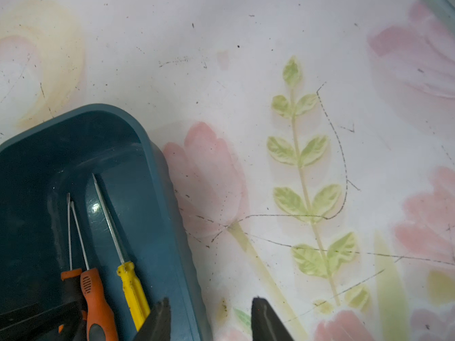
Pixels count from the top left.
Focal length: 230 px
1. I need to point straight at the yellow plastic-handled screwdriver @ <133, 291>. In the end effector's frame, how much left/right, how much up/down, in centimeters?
left by 7.2 and down by 9.3
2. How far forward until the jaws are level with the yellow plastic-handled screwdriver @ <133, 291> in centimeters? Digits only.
8.6
